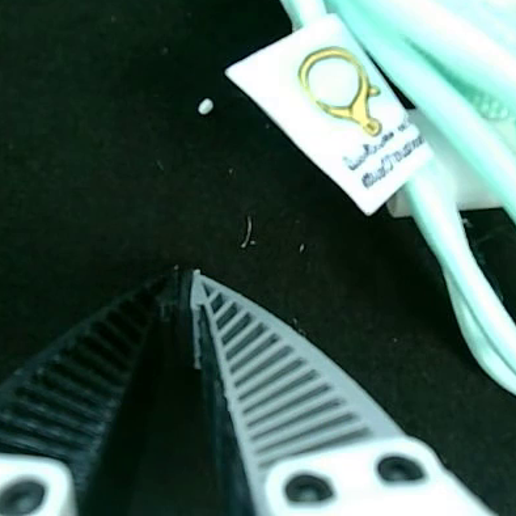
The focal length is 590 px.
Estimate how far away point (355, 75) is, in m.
0.120
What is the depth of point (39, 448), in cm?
8.6
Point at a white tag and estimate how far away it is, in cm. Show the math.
Location: (342, 117)
Edges: (276, 42), (409, 174)
Apparent size = √((409 - 276)² + (174 - 42)²) = 187 px
Physical size ≈ 3.8 cm
Distance from the camera = focal length × physical size / apparent size = 590 × 3.8 / 187 = 12.0 cm
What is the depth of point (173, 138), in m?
0.152
